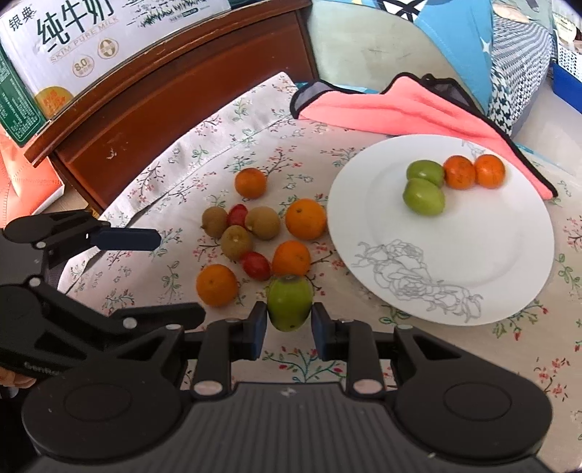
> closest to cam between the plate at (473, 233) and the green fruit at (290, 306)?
the green fruit
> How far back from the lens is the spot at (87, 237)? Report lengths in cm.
roughly 16.0 cm
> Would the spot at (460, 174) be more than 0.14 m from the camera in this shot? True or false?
true
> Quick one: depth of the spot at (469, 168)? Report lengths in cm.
roughly 18.9 cm
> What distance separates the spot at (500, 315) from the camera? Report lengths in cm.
roughly 12.9 cm
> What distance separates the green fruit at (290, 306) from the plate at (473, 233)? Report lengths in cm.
roughly 15.9 cm
